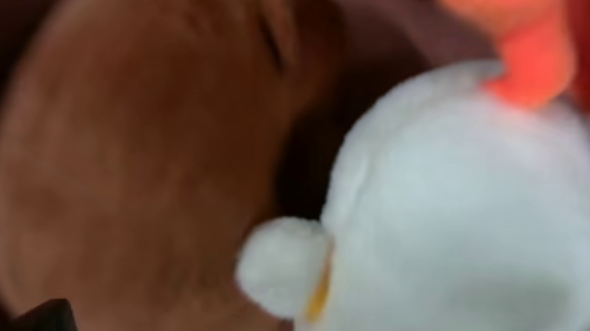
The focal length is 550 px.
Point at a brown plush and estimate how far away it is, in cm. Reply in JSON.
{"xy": [178, 65], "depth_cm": 11.3}
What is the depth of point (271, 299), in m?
0.124
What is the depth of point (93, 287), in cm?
11.3
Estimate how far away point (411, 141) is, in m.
0.115
